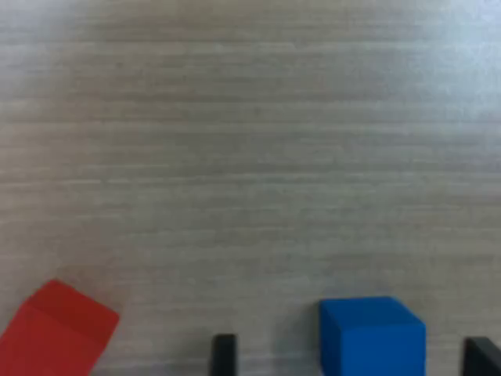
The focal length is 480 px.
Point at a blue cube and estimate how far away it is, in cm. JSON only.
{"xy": [371, 336], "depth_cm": 13.9}
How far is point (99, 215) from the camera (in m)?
0.154
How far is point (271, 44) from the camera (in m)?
0.152
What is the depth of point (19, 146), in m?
0.149
